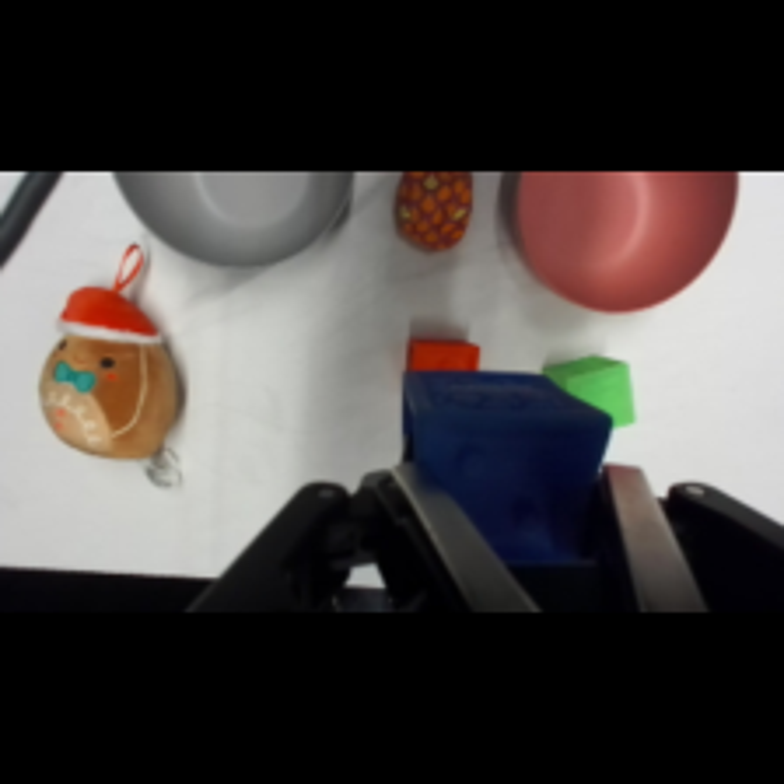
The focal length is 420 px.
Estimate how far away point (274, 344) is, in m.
0.390
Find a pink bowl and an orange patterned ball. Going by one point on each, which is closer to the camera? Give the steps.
Pink bowl: pixel (603, 239), depth ~ 38.5 cm
Orange patterned ball: pixel (432, 208), depth ~ 32.5 cm
Compare the depths: 32.5 < 38.5
Answer: orange patterned ball
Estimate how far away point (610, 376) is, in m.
0.362
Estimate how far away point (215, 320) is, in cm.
38.2
